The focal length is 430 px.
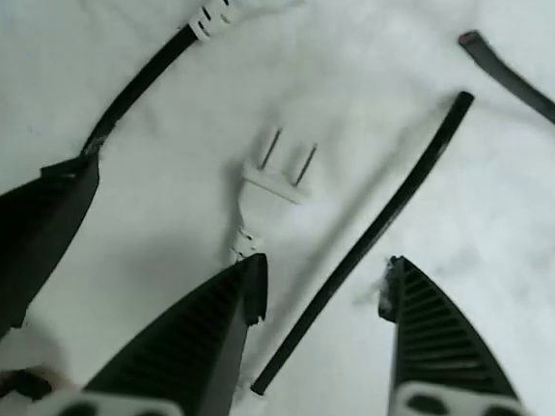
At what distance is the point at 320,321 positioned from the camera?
0.521 ft

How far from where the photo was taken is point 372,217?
0.15 meters

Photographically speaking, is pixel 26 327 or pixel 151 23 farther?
pixel 26 327

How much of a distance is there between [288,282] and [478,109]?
3.35 inches

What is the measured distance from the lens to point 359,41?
0.13 metres

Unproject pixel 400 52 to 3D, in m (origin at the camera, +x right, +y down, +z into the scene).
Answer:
(0.037, -0.047, 0.132)

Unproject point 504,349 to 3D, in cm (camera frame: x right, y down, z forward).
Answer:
(8.2, 5.1, 15.3)

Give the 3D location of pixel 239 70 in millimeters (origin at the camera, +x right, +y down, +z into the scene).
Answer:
(-12, -43, 139)

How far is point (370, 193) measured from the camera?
0.474ft

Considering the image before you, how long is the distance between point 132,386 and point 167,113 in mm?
90

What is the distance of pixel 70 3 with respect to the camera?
0.456 feet

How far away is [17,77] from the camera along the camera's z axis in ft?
0.48

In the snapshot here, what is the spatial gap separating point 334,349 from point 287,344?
18 millimetres

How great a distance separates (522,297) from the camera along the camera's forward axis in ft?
0.48

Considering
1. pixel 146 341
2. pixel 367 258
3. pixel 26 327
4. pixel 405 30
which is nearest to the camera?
pixel 146 341

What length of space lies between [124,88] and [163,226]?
47mm

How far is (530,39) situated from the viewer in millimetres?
127

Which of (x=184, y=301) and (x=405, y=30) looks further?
(x=405, y=30)

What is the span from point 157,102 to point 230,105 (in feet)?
0.08

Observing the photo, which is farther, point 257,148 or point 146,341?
point 257,148

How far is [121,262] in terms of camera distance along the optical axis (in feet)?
0.53

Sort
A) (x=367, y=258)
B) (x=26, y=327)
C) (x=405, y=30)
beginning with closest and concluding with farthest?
(x=405, y=30)
(x=367, y=258)
(x=26, y=327)

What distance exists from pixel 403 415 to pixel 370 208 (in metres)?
0.08
